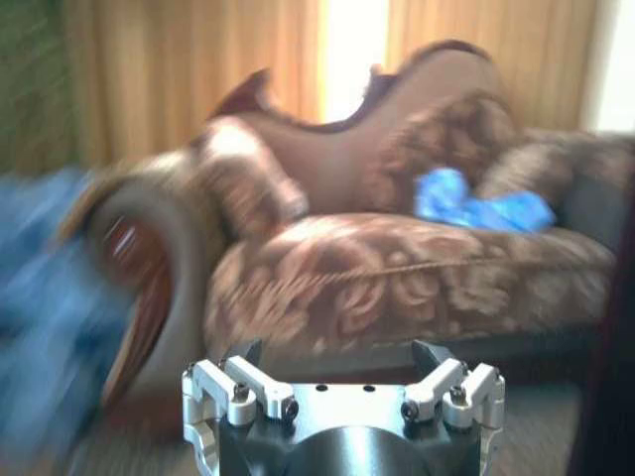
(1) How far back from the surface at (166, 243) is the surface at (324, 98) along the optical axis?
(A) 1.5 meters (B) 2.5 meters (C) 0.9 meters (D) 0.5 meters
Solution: A
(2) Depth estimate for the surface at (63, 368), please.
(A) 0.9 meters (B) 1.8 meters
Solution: A
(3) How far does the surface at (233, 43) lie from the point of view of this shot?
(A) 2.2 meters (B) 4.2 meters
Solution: A
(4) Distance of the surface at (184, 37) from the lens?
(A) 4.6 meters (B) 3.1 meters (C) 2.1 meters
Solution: C
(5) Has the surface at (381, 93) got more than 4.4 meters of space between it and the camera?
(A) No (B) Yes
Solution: A
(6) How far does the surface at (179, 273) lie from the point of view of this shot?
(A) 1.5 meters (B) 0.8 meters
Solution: B
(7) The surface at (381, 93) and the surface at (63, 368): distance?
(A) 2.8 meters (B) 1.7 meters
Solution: B
